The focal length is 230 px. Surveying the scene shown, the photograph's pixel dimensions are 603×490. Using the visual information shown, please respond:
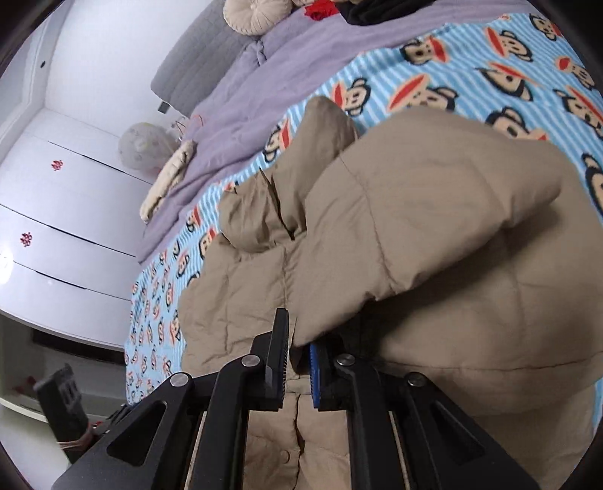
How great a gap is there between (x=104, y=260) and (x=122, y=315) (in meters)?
0.469

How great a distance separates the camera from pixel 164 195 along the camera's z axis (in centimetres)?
78.0

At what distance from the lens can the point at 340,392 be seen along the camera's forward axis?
6.6cm

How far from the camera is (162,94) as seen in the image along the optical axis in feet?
3.708

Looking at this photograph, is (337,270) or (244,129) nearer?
(337,270)

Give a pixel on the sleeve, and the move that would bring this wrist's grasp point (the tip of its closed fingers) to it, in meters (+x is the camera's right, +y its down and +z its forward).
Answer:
(433, 233), offset (0.052, -0.045, -0.052)

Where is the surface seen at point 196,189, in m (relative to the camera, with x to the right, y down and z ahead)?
(-0.274, -0.189, 0.586)

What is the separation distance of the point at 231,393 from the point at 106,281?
198.0 cm

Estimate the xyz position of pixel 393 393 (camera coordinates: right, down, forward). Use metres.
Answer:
(0.033, 0.046, 0.064)

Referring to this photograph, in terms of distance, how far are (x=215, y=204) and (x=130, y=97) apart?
1.954m

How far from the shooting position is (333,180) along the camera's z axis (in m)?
0.139

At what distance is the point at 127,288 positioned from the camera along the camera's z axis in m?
1.505

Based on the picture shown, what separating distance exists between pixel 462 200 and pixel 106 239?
214.2 centimetres

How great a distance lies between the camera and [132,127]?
1420 mm

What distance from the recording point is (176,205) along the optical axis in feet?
2.191

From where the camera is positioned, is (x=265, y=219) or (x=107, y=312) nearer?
(x=265, y=219)

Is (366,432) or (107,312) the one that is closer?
(366,432)

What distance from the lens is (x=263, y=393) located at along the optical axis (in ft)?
0.218
